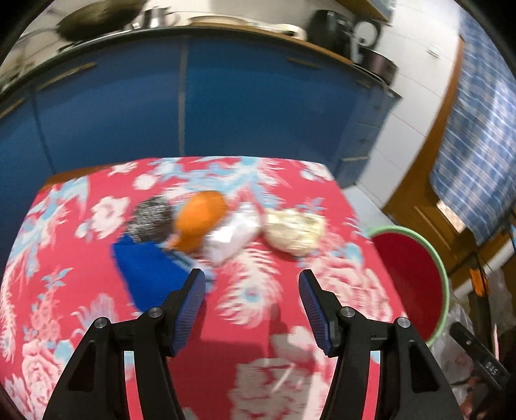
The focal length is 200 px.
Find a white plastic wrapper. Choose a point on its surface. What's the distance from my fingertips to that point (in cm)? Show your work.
Where the fingertips would meet: pixel (253, 272), depth: about 13.1 cm
White plastic wrapper: pixel (239, 228), depth: about 19.4 cm
Ahead = object depth - fingertip depth = 19.4 - 13.1 = 6.3 cm
Right of the fingertips: about -1.4 cm
Down from the fingertips: about -2.8 cm
Straight-line distance = sqrt(ahead^2 + right^2 + down^2) = sqrt(6.3^2 + (-1.4)^2 + (-2.8)^2) = 7.0 cm
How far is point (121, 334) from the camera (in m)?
0.061
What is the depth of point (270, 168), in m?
0.322
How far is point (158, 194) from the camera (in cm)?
24.6
